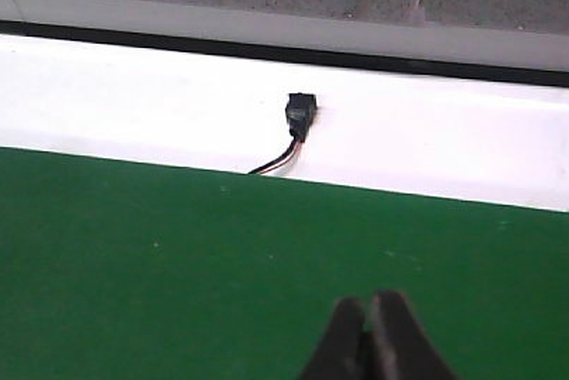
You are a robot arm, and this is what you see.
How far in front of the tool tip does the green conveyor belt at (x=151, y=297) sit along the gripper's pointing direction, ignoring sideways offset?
20.2 centimeters
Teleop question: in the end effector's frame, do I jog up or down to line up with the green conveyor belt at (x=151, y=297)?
down
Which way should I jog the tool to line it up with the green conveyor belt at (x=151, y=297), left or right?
left
